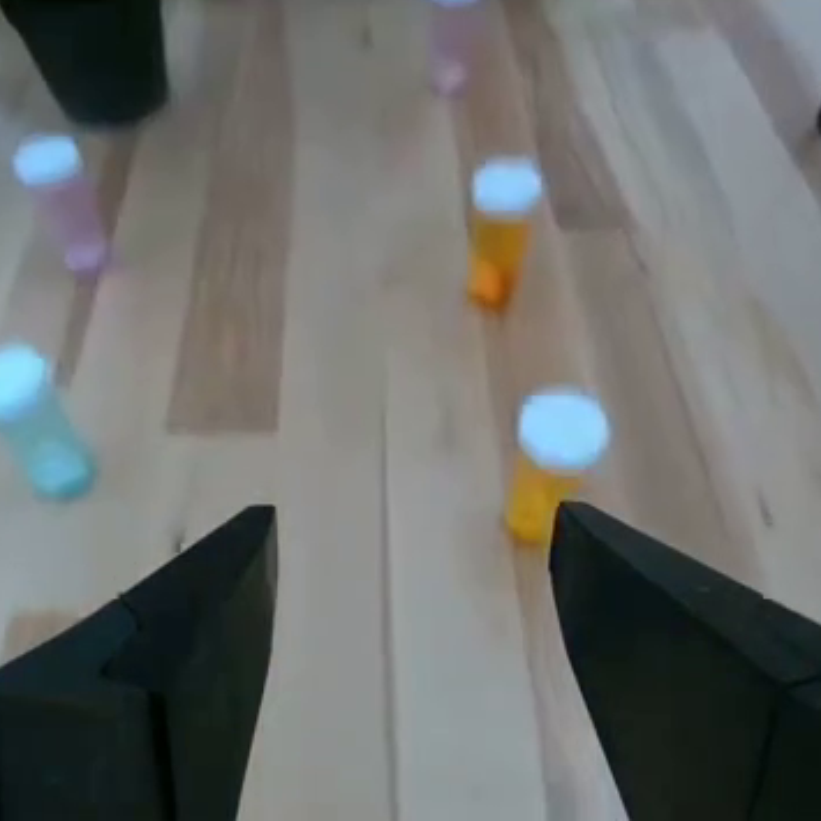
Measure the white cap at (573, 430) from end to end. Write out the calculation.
Physical span ≈ 2.7 cm
Edges: (519, 430), (609, 430)
Span in pixels = 609 − 519 = 90 px
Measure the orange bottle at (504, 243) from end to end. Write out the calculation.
Physical span ≈ 6.5 cm
Edges: (502, 307), (508, 159)
Span in pixels = √((508 − 502)² + (307 − 159)²) = 148 px
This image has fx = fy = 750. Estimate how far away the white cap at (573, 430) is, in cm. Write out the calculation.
Distance from the camera = focal length × physical span / span in pixels = 750 × 2.7 / 90 = 22.5 cm
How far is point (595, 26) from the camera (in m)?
0.477
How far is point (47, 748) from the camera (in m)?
0.042
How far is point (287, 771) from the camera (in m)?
0.229
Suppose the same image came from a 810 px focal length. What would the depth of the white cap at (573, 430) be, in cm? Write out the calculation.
Distance from the camera = focal length × physical span / span in pixels = 810 × 2.7 / 90 = 24.3 cm
